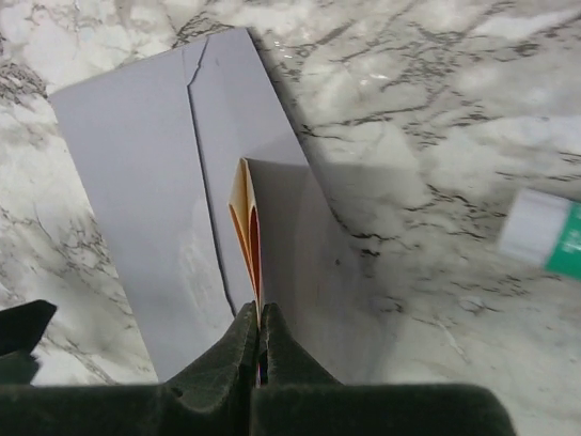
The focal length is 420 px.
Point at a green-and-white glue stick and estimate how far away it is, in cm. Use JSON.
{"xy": [568, 237], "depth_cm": 10.1}
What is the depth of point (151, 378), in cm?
29.5
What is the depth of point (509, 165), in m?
0.12
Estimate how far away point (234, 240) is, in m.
0.19
